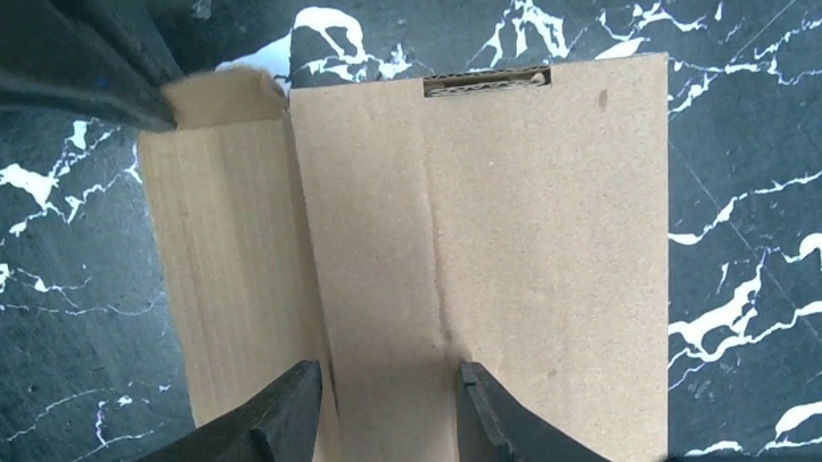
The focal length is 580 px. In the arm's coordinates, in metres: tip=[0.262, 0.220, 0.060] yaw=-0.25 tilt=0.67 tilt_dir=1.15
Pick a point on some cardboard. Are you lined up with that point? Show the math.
Cardboard: pixel (485, 225)
Going straight down, the gripper lands at: (383, 371)
Gap right in the image ≈ 0.025 m
Gap up in the image ≈ 0.037 m
Image right, in the arm's axes = (cos(yaw), sin(yaw)) = (cos(-0.25), sin(-0.25)) = (0.969, -0.247)
Image up, in the arm's axes = (-sin(yaw), cos(yaw)) = (0.247, 0.969)
Move = gap right × image right + gap up × image up = 0.025 × (0.969, -0.247) + 0.037 × (0.247, 0.969) = (0.033, 0.030) m
New position = tip + move = (0.262, 0.220) + (0.033, 0.030) = (0.295, 0.250) m
Length of the move = √(0.033² + 0.030²) = 0.045 m
Lined up (within 0.02 m)? 0.045 ≥ 0.02, so no
